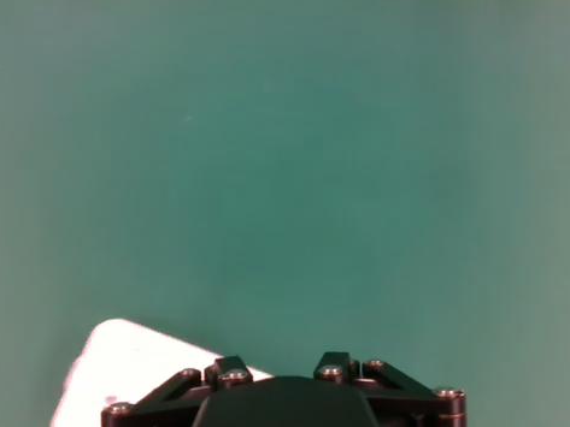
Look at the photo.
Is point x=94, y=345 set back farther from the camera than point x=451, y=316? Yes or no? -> No
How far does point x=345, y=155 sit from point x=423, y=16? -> Around 136 millimeters, point to point.
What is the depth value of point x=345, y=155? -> Estimated at 387 millimeters.
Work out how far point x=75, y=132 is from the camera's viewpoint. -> I'd say 375 millimeters.
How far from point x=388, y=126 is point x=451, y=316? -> Roughly 141 millimeters.
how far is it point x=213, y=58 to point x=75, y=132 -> roughly 111 millimeters
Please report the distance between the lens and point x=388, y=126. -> The depth is 396 millimeters.
